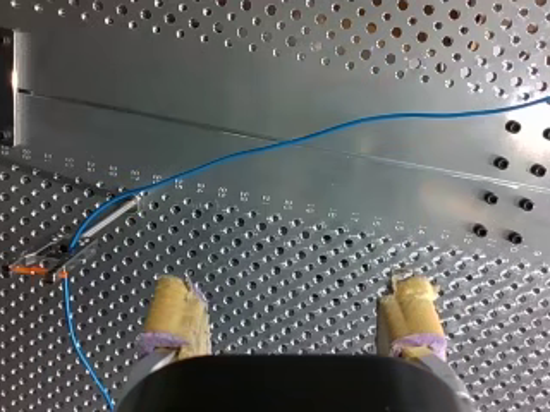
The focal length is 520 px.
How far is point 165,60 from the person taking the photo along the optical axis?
43.4 centimetres

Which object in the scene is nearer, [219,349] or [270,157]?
[270,157]

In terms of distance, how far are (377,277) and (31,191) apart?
0.325m

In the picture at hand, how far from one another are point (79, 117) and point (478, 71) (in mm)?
334

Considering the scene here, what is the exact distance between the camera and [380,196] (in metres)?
0.444

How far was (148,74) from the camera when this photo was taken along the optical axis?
439 mm

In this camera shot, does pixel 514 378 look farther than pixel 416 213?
Yes

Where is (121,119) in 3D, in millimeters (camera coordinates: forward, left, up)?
(453, 132, 75)

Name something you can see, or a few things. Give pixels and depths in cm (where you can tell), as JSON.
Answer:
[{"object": "thin blue cable", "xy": [332, 129]}, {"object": "thin post", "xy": [50, 258], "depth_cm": 35.8}]

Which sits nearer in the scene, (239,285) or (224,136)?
(224,136)

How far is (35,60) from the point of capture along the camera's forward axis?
1.469 ft

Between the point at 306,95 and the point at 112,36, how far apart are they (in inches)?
6.55

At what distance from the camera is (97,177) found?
47.1 centimetres

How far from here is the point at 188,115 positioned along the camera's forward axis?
0.445 m

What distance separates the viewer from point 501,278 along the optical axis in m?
0.452

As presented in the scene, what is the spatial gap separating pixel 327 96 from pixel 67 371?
0.380 m

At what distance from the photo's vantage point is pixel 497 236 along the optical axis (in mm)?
442

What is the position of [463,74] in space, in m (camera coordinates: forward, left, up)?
(0.411, -0.149, 0.104)
